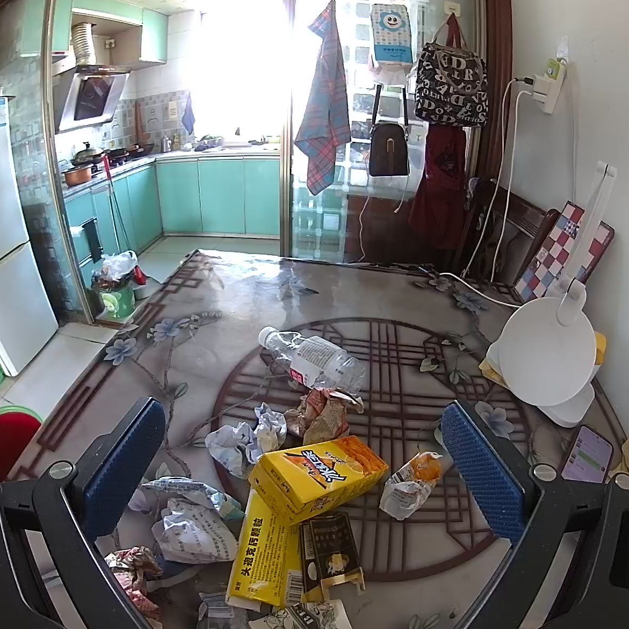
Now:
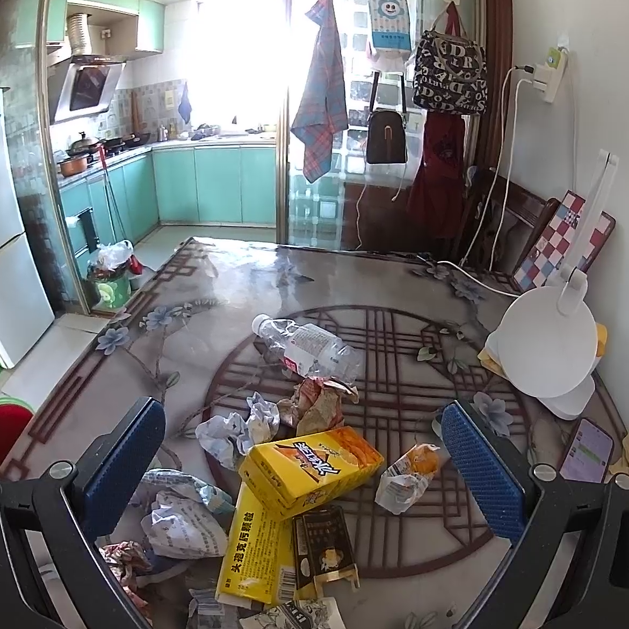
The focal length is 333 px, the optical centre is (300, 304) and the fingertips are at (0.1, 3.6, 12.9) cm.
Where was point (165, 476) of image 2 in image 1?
[177, 483]
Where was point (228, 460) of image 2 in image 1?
[236, 468]
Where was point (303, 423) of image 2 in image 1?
[309, 432]
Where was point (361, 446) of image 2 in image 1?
[366, 454]
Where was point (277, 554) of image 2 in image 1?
[286, 558]
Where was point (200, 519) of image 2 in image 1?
[210, 525]
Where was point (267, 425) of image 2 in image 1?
[275, 434]
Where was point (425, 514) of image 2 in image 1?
[428, 519]
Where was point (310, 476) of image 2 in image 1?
[318, 482]
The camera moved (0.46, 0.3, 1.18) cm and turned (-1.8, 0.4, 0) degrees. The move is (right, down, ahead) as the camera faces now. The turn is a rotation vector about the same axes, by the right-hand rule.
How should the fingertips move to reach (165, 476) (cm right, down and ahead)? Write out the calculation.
Same point in image 1: (177, 483)
Lens distortion: too large to triangulate
Estimated depth ≈ 23.5 cm
Right of the camera ≈ -11.3 cm
Down from the camera ≈ 14.4 cm
From the fingertips = (right, down, depth) - fingertips = (-11.3, 14.4, 23.5) - (0.1, 3.6, 12.9) = (-11.4, 10.8, 10.6) cm
Between the fingers? no
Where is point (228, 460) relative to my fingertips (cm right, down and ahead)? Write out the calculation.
Same point in image 1: (236, 468)
Lens distortion: too large to triangulate
Estimated depth ≈ 29.4 cm
Right of the camera ≈ -7.0 cm
Down from the camera ≈ 15.2 cm
From the fingertips = (right, down, depth) - fingertips = (-7.0, 15.2, 29.4) - (0.1, 3.6, 12.9) = (-7.1, 11.6, 16.5) cm
Between the fingers? no
